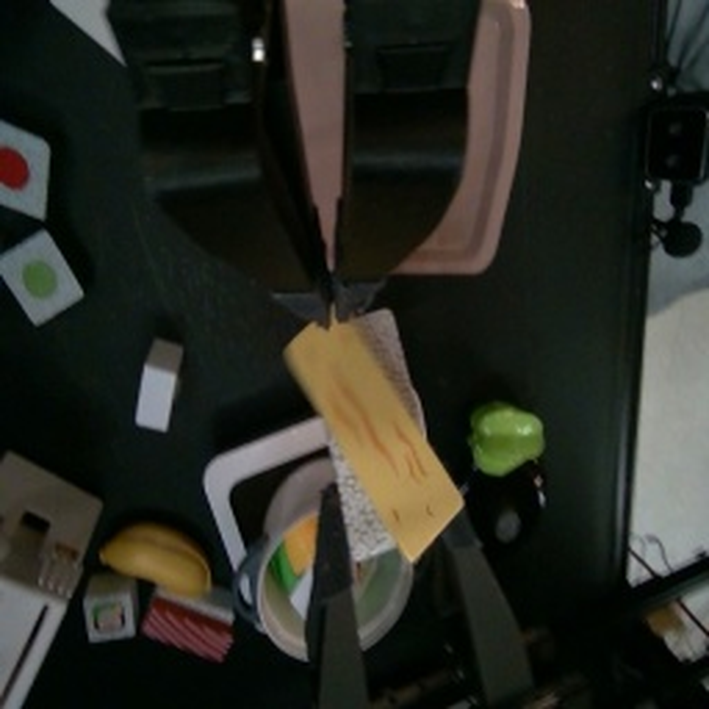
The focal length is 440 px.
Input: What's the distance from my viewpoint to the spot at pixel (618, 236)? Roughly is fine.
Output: about 0.39 m
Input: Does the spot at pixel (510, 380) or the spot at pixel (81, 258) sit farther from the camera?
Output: the spot at pixel (510, 380)
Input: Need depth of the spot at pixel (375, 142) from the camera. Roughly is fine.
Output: about 0.07 m
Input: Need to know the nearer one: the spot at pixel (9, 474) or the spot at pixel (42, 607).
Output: the spot at pixel (42, 607)
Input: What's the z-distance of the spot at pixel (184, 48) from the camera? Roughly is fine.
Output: about 0.07 m
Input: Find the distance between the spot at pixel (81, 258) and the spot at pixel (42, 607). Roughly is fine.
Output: about 0.17 m
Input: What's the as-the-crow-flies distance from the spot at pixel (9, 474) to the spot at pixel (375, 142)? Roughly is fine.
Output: about 0.38 m
